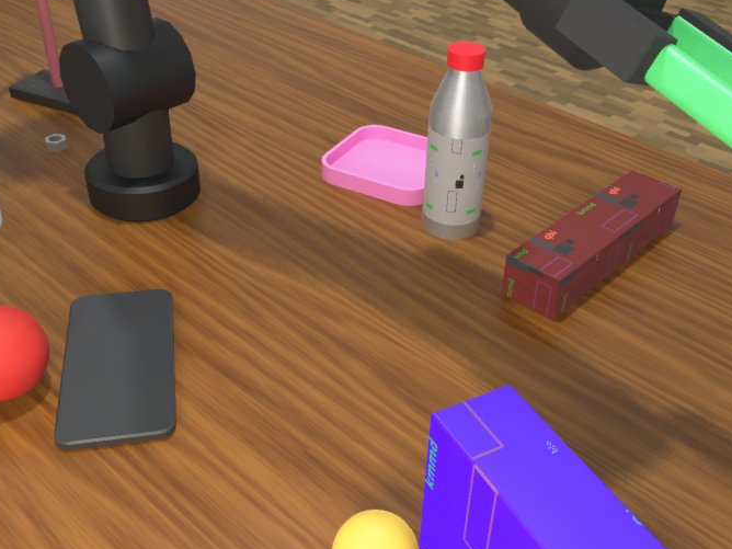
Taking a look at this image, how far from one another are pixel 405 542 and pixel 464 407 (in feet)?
0.48

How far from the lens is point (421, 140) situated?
0.90 m

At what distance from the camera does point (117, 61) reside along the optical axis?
71.1cm

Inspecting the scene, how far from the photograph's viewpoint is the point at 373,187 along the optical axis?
2.715 feet

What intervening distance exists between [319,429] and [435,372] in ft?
0.33

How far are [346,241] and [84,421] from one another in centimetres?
28.5

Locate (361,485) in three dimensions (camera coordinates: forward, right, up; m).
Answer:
(0.546, -0.003, -0.132)

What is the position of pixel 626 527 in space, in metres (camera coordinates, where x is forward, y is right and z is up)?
(0.301, 0.090, -0.087)

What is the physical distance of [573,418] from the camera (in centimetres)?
59.9

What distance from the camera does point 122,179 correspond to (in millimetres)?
779

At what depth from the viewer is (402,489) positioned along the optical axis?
1.788ft

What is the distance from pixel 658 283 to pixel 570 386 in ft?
0.53

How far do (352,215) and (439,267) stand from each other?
4.35 inches

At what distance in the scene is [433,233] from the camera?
2.559 feet

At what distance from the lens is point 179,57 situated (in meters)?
0.75

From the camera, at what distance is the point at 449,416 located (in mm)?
343

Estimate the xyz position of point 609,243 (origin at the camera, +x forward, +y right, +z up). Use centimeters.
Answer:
(70.7, 19.7, 2.5)
